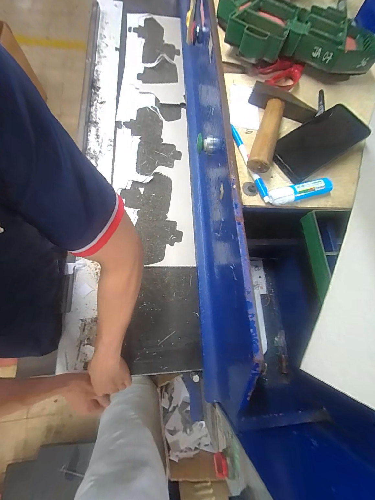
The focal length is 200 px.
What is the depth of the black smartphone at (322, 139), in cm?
32.7
